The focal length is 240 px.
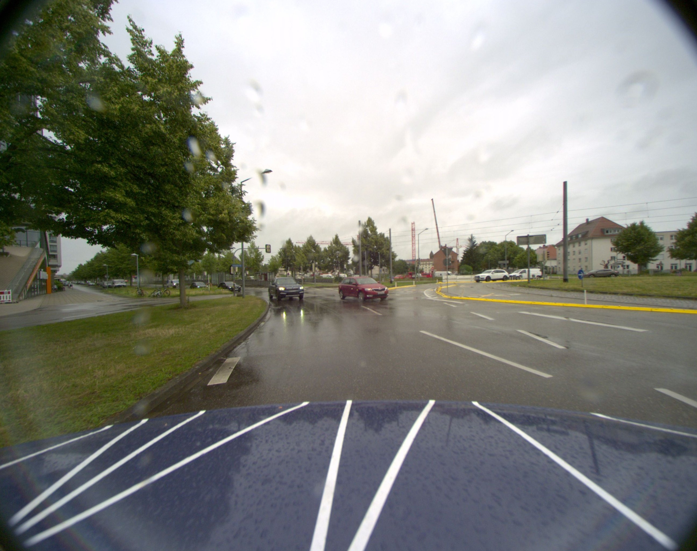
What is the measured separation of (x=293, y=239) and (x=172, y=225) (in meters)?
71.1

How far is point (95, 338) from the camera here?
26.0ft

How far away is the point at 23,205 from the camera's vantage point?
8.03 metres

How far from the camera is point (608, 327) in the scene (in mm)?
6092

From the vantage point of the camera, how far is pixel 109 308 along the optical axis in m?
16.0

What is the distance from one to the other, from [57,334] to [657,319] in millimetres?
18854

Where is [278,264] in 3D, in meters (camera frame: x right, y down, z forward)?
(-17.60, -3.49, 60.41)

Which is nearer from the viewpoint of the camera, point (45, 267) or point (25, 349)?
point (25, 349)

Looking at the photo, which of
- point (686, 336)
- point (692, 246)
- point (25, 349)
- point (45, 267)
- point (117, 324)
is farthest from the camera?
point (692, 246)

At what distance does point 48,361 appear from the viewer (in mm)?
5538

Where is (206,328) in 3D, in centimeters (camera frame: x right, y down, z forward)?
(-487, 170, 829)

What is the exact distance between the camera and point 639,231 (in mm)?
52061

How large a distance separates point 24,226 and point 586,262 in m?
112

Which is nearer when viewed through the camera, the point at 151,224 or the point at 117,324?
the point at 151,224

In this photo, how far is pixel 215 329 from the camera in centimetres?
781

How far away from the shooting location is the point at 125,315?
1274cm

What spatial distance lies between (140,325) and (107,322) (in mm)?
2462

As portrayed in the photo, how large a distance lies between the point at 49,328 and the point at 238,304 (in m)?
7.56

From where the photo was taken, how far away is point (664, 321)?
647cm

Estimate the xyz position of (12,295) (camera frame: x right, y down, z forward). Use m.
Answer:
(-27.23, 1.38, 19.76)

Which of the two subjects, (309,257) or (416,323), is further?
(309,257)

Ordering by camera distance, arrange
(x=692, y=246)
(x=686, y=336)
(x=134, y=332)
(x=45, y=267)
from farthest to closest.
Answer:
(x=692, y=246)
(x=45, y=267)
(x=134, y=332)
(x=686, y=336)

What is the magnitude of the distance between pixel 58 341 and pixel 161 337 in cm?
328
